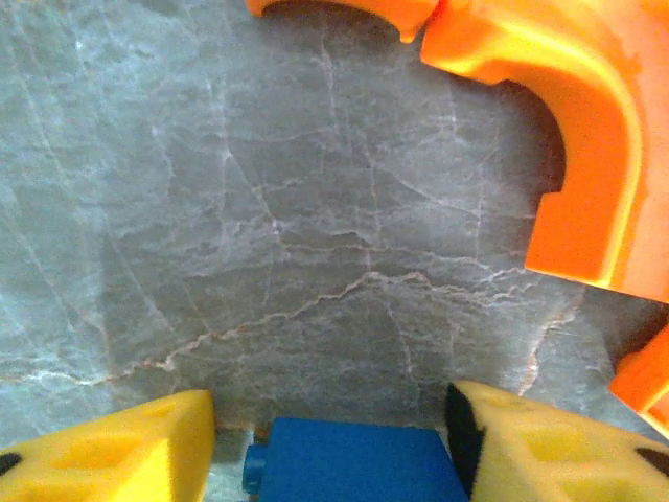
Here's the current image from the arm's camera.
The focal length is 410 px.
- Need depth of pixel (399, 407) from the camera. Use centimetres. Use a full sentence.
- The camera is separated from pixel (399, 407) by 9.4 centimetres.
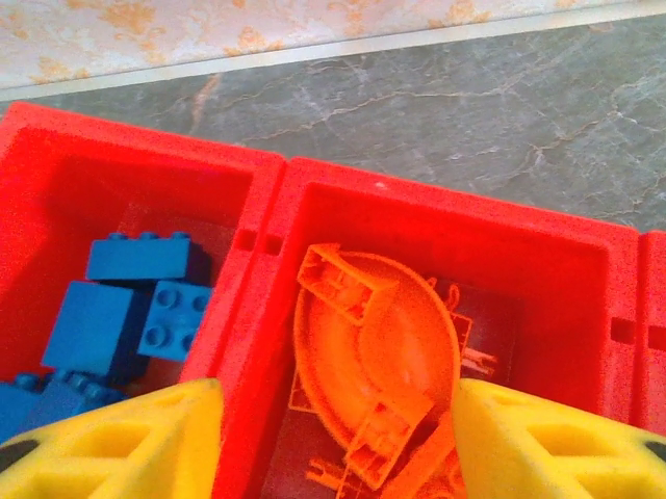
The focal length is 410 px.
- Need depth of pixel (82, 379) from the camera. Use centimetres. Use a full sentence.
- The camera is separated from pixel (82, 379) by 16.7 centimetres.
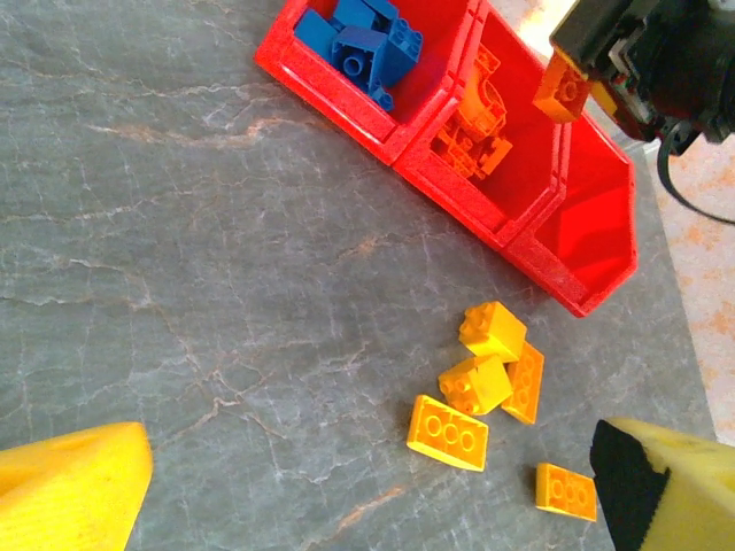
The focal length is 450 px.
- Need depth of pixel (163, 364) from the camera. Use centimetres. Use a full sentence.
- The camera is separated from pixel (163, 364) by 23.5 centimetres.
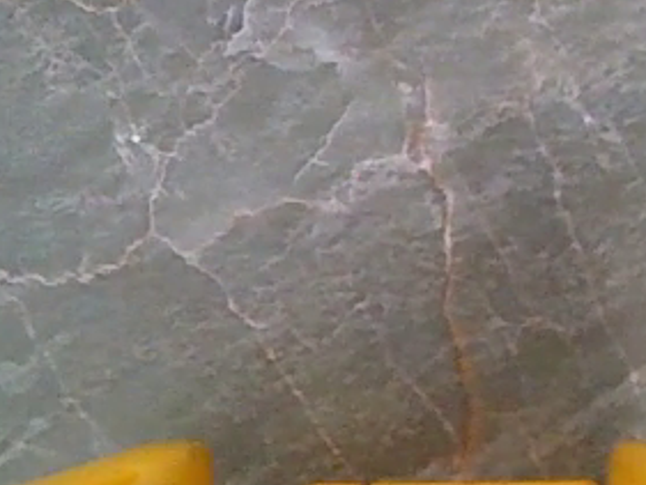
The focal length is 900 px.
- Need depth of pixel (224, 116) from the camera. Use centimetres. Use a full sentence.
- The camera is separated from pixel (224, 116) by 10.3 centimetres.
